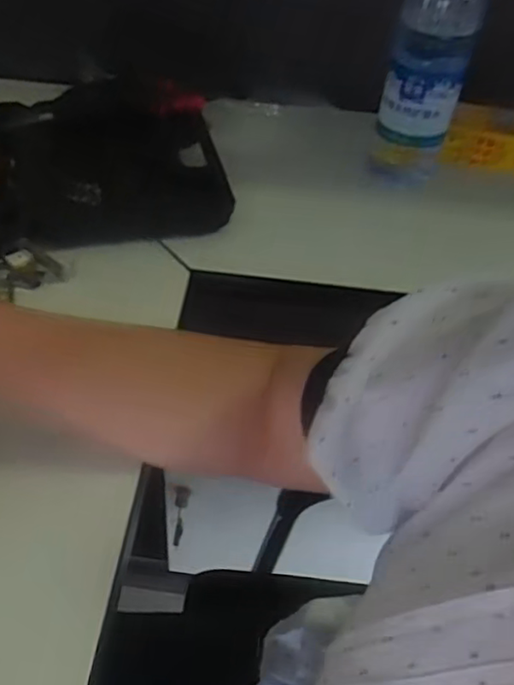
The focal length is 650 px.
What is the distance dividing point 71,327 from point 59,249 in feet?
0.609

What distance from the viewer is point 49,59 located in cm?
73.2

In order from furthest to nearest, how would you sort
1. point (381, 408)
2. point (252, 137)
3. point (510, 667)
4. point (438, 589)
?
point (252, 137) → point (381, 408) → point (438, 589) → point (510, 667)

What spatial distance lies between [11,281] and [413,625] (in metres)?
0.381

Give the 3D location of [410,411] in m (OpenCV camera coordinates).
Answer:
(0.075, 0.035, 0.329)

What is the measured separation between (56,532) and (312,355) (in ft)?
0.650

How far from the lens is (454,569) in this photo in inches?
10.99

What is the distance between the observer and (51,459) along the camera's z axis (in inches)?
15.34

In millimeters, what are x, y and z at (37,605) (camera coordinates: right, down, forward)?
(-138, 166, 391)

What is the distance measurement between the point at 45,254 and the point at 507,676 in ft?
1.431

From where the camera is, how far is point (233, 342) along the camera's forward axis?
42.5 cm

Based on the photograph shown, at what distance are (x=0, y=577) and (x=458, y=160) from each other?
550 millimetres

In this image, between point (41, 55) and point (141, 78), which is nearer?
point (141, 78)

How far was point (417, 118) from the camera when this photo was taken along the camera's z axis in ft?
1.899

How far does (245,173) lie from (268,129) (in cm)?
7.7

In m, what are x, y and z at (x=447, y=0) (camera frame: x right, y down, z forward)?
(0.148, -0.267, 0.546)

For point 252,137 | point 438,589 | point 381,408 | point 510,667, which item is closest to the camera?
point 510,667

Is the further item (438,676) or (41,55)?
(41,55)

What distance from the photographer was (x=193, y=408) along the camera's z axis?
380 millimetres

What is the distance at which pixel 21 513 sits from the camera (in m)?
0.391

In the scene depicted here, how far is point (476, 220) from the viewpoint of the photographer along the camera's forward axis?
2.082 feet

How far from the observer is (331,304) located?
1.811ft

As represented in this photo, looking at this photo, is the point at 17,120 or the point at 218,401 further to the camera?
the point at 17,120
